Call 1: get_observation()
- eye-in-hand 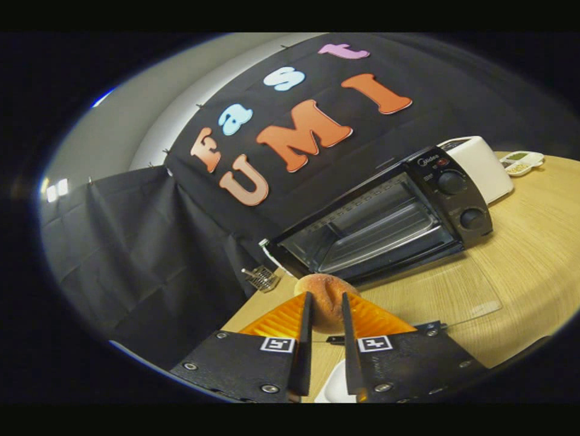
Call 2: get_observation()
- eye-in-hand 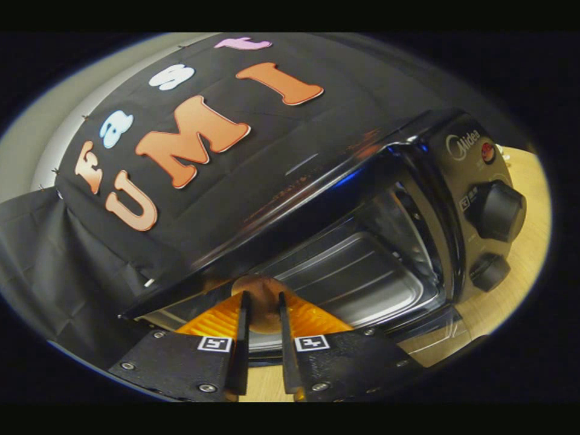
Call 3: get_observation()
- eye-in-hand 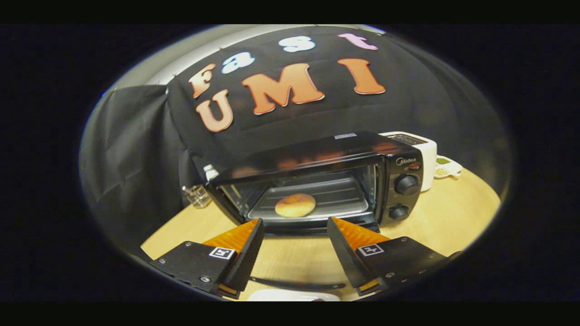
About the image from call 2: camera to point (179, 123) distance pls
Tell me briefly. Approximately 50.1 cm.
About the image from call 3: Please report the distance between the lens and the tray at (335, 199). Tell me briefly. Somewhere near 26.9 cm.
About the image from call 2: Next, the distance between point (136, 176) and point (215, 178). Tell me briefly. Around 33.7 cm.
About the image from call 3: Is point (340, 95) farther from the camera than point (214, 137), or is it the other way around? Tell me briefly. It would be point (214, 137).
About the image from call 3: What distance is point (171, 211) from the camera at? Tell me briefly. Roughly 69.1 cm.
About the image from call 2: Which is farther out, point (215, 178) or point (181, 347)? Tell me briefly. Point (215, 178) is more distant.
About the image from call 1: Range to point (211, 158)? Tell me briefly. I'd say 99.1 cm.
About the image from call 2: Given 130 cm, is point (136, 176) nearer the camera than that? yes
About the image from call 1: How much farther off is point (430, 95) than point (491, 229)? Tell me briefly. 28.2 cm behind.
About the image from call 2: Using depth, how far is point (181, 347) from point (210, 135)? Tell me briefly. About 62.0 cm apart.
